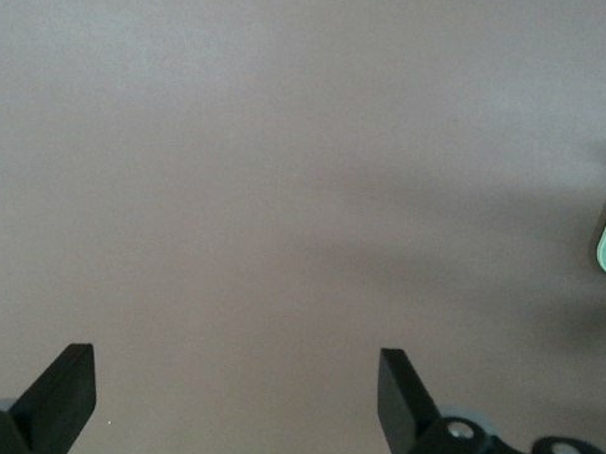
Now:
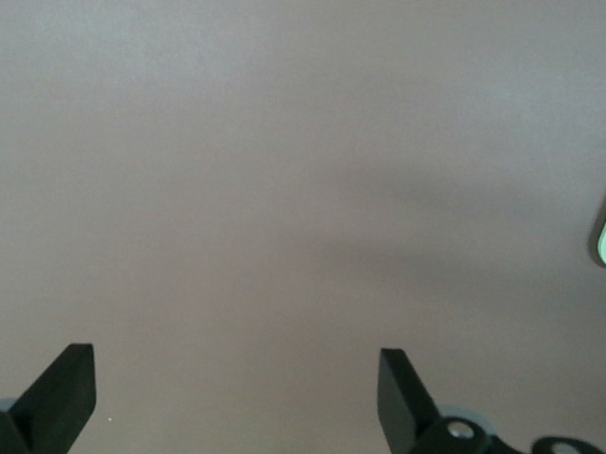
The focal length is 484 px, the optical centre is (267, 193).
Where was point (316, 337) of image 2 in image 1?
[316, 341]
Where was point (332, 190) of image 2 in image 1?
[333, 195]
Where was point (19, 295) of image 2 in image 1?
[20, 296]
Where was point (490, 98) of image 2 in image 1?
[491, 105]
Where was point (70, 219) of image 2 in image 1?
[72, 221]
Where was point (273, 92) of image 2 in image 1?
[274, 97]
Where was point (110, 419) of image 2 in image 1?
[110, 421]
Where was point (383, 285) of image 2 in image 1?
[383, 289]
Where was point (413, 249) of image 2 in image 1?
[413, 254]
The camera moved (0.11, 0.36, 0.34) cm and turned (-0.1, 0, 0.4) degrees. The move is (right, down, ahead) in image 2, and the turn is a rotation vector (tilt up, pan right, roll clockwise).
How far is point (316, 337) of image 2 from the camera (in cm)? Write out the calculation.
Same point in image 1: (316, 341)
Lens distortion: small
Without the rotation = (316, 341) rotated by (0.1, 0, -0.4) degrees = (317, 340)
Disparity in y = 340 − 337 = 3 px, too small to triangulate
Estimated depth ≈ 62.7 cm
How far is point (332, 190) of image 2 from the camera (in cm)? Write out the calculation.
Same point in image 1: (333, 195)
Lens distortion: small
Without the rotation = (333, 195) rotated by (0.1, 0, -0.4) degrees = (333, 194)
Disparity in y = 194 − 190 = 4 px, too small to triangulate
Estimated depth ≈ 59.1 cm
